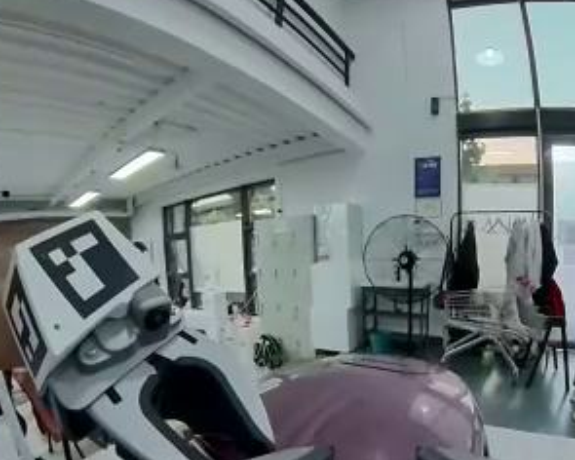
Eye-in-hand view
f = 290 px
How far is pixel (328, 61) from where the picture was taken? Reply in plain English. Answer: It's 3.44 meters away.
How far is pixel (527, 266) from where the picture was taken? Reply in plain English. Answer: It's 2.03 meters away.
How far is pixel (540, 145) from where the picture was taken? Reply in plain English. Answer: It's 2.43 meters away.
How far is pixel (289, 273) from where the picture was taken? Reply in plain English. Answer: It's 3.64 meters away.
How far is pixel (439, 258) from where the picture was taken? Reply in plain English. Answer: It's 2.85 meters away.
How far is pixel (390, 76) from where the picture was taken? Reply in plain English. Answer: It's 3.43 meters away.
